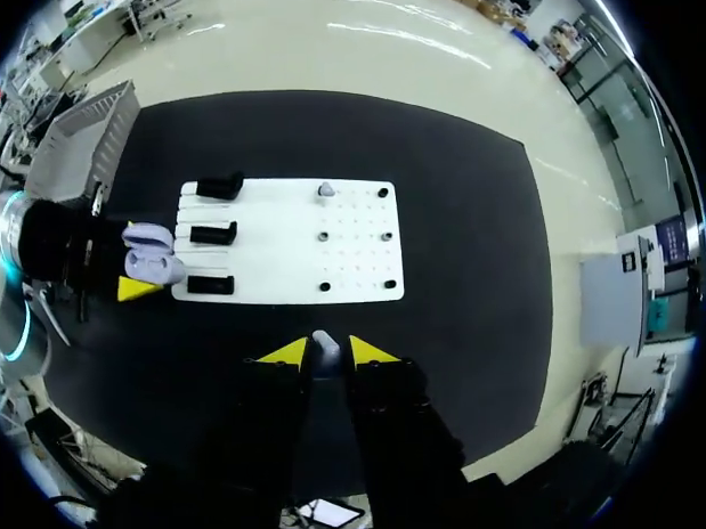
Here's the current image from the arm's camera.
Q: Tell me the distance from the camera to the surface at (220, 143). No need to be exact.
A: Around 28 centimeters.
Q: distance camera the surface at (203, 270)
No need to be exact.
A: Roughly 25 centimeters from the viewpoint.
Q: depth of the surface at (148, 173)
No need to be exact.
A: Close to 25 centimeters.
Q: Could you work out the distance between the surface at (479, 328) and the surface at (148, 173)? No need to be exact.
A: roughly 56 centimeters
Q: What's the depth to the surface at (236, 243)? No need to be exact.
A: Close to 27 centimeters.
